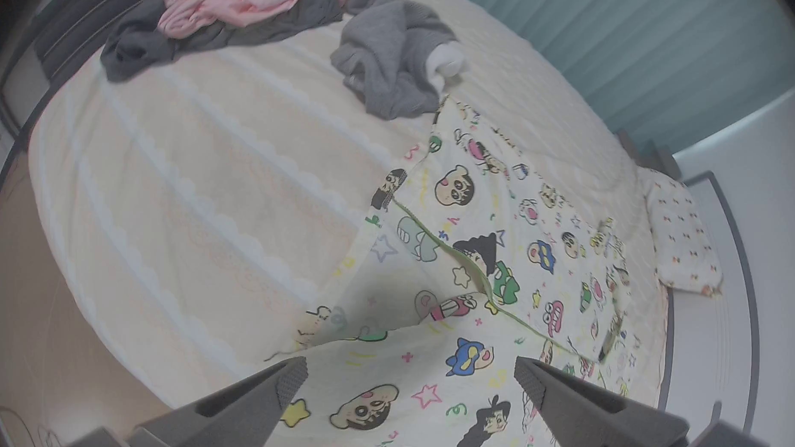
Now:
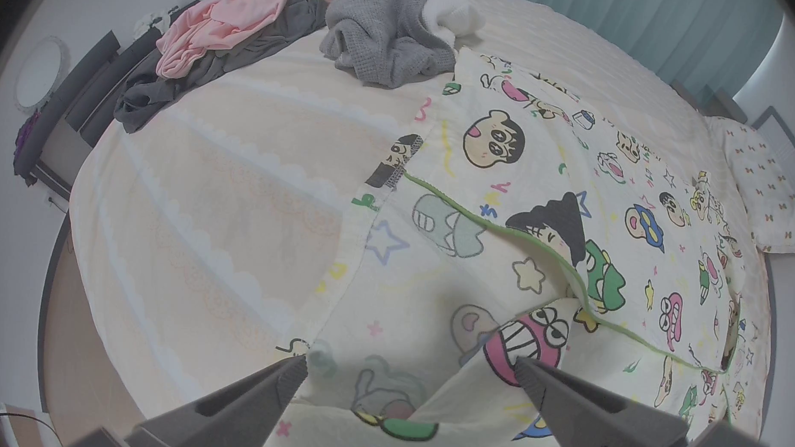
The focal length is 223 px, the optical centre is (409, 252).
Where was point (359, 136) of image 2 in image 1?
[362, 161]
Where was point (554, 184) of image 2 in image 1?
[485, 226]
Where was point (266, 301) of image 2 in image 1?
[295, 279]
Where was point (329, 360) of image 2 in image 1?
[342, 319]
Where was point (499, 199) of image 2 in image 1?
[451, 228]
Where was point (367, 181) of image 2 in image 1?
[372, 203]
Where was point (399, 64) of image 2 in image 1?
[398, 102]
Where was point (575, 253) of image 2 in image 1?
[489, 269]
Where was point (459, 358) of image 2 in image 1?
[418, 321]
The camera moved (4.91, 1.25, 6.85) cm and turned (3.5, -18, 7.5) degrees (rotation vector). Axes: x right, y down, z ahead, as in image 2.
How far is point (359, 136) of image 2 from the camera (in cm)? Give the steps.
In image 1: (362, 161)
Lens distortion: too large to triangulate
Estimated depth ≈ 15.7 cm
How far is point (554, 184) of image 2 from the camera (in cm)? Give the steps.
In image 1: (485, 226)
Lens distortion: too large to triangulate
Estimated depth ≈ 11.5 cm
